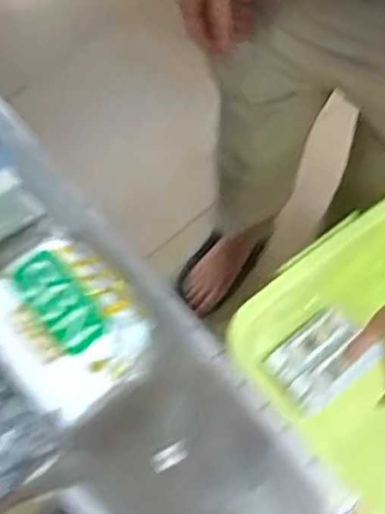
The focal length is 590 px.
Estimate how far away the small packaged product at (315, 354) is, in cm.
94.0
